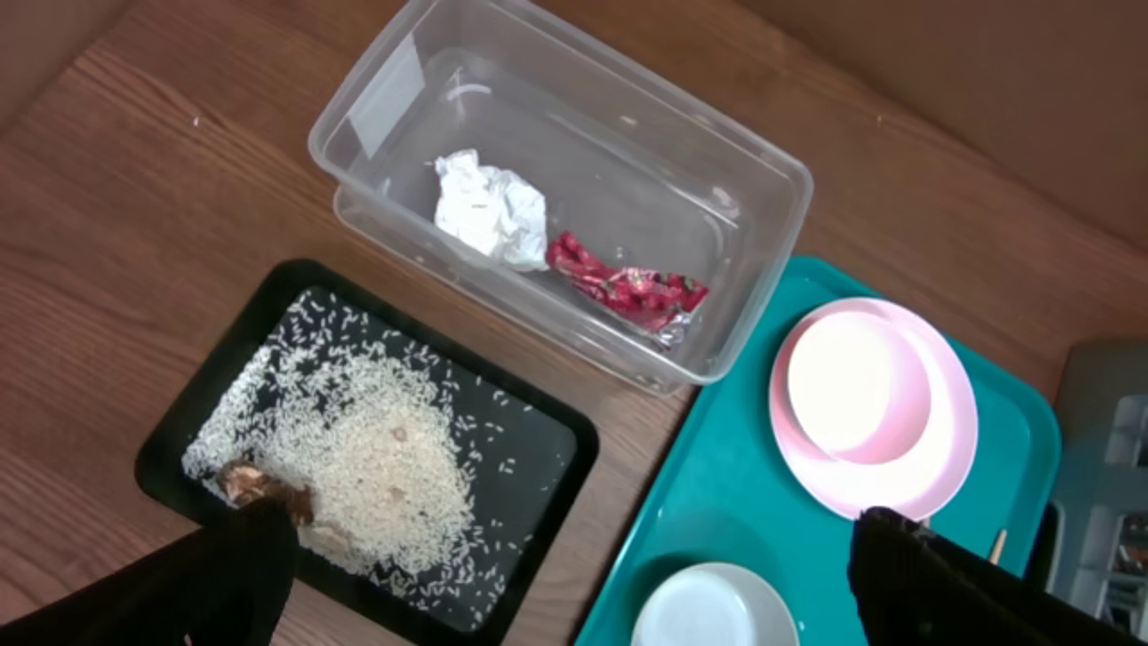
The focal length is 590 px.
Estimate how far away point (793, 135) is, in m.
0.550
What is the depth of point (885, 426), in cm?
48.1
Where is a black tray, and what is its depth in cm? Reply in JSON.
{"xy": [547, 436], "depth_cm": 45.2}
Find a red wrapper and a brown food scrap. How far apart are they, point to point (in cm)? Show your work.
Red wrapper: pixel (652, 296), depth ≈ 44.1 cm
Brown food scrap: pixel (248, 485), depth ≈ 40.0 cm
Difference in the image plane ≈ 31.3 cm
Depth difference = 44.1 - 40.0 = 4.1 cm
Total distance = √(difference in the image plane² + depth difference²) = √(31.3² + 4.1²) = 31.6 cm
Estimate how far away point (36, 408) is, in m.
0.407
